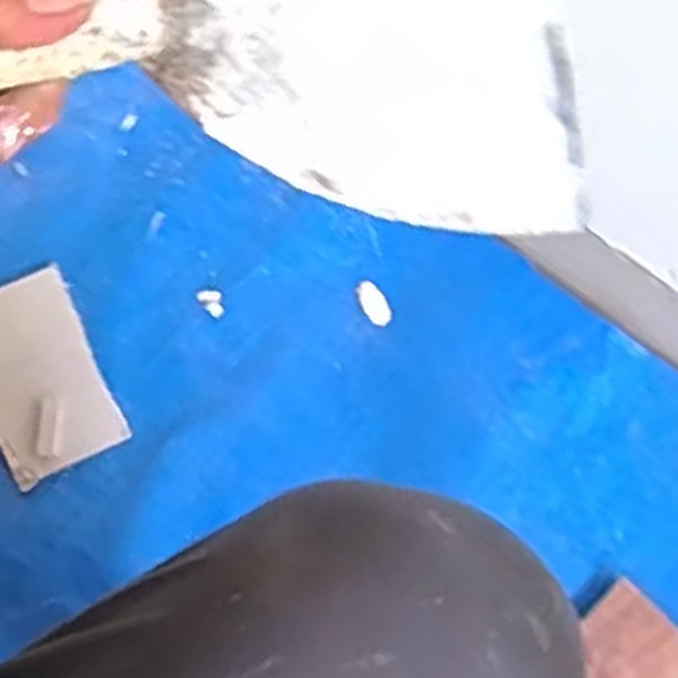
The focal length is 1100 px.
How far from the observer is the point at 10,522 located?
2.721 feet

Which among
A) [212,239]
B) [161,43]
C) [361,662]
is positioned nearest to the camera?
[161,43]

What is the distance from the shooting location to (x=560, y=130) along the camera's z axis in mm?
268

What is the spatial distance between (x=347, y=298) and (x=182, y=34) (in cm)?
66.0

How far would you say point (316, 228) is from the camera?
952mm

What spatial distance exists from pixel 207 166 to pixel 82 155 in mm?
113

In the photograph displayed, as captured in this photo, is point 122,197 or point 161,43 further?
point 122,197

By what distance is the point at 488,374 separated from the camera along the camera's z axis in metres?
0.910

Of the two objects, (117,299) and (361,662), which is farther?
(117,299)

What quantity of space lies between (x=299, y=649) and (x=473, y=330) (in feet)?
2.072

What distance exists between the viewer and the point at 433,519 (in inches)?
13.73

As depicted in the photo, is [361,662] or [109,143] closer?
[361,662]

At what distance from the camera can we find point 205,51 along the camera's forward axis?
0.281m

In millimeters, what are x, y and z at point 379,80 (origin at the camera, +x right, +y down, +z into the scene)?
(10, -64, 275)

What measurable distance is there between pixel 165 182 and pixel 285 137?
2.275ft

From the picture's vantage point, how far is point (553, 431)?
2.948ft

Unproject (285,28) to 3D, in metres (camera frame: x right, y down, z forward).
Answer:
(-0.014, -0.079, 0.278)

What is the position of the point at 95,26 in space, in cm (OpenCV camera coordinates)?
(-6.3, -8.1, 27.6)

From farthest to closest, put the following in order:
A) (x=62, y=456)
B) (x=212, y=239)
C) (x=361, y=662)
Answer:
(x=212, y=239)
(x=62, y=456)
(x=361, y=662)

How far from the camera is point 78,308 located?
0.909 m

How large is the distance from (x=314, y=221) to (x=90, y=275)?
199 mm

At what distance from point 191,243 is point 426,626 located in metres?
0.654

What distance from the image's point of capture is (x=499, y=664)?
324mm
